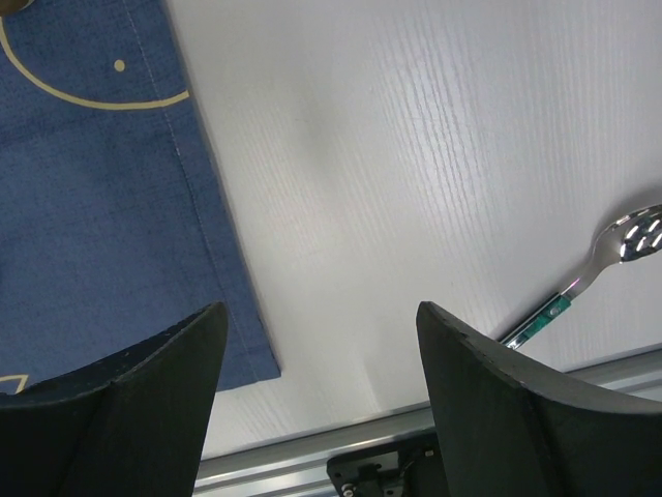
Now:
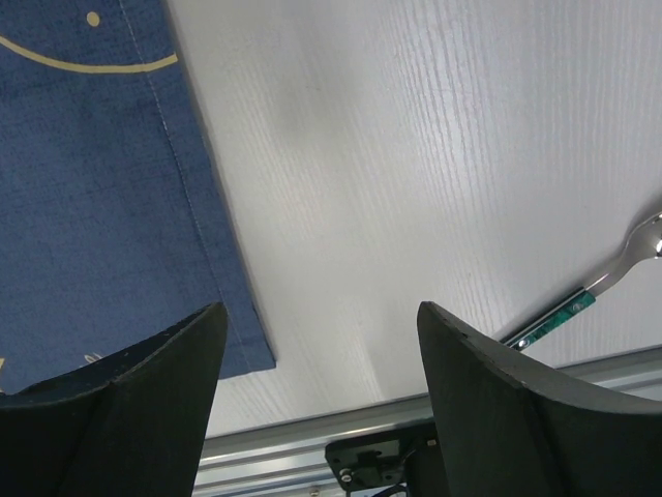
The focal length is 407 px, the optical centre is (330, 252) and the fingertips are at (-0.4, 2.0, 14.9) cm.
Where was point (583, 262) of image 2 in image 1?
[557, 268]
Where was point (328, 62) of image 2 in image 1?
[314, 99]
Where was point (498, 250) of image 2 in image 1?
[476, 259]
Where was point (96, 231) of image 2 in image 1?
[116, 249]
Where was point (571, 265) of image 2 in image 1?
[546, 271]
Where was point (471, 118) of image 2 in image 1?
[440, 142]
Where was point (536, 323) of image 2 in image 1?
[518, 328]
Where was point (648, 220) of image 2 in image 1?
[609, 226]
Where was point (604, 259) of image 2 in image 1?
[575, 264]
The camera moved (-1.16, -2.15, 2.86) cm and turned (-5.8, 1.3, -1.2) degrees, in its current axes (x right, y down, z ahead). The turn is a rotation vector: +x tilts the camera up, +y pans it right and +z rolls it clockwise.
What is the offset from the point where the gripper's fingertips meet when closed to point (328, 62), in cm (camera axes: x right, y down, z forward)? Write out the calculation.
Same point in image 1: (314, 99)
Lens distortion: small
Without the rotation = (314, 99) rotated by (5.8, -1.3, 1.2) degrees = (308, 49)
Disparity in x = 308 - 328 = -20 px
Pixels from centre = 308 - 330 = -22 px
Depth = (focal length · move right - pixels from centre · move ahead) / disparity = (407 · (-1.16) - (-22) · 2.86) / (-20) = (-472.12 - (-62.92)) / (-20) = -409.2 / (-20) = 20.5 cm
Right of the camera = (x - centre x) · depth / focal length = (328 - 330) · 20.5 / 407 = -0.1 cm
Down from the camera = (y - centre y) · depth / focal length = (62 - 252) · 20.5 / 407 = -9.6 cm
From the fingertips = (right, down, depth) - fingertips = (-0.1, -9.6, 20.5) - (-0.4, 2.0, 14.9) = (0.3, -11.6, 5.6) cm
Is that point where the fingertips would close? no
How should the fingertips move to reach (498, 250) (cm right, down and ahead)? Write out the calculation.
Same point in image 1: (476, 259)
Lens distortion: small
Without the rotation = (476, 259) rotated by (5.8, -1.3, 1.2) degrees = (466, 221)
Disparity in x = 466 - 498 = -32 px
Pixels from centre = 466 - 330 = 136 px
Depth = (focal length · move right - pixels from centre · move ahead) / disparity = (407 · (-1.16) - 136 · 2.86) / (-32) = (-472.12 - 388.96) / (-32) = -861.08 / (-32) = 26.9 cm
Right of the camera = (x - centre x) · depth / focal length = (498 - 330) · 26.9 / 407 = 11.1 cm
Down from the camera = (y - centre y) · depth / focal length = (250 - 252) · 26.9 / 407 = -0.1 cm
From the fingertips = (right, down, depth) - fingertips = (11.1, -0.1, 26.9) - (-0.4, 2.0, 14.9) = (11.5, -2.1, 12.0) cm
Is that point where the fingertips would close? no
